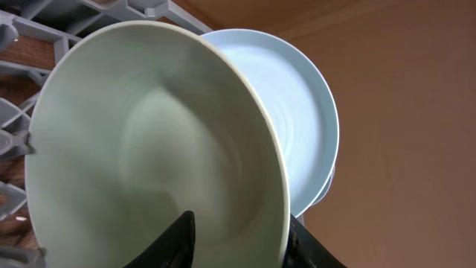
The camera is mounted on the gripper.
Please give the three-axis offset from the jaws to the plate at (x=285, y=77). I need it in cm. right 4.4 cm, up 2.6 cm, forward 15.0 cm
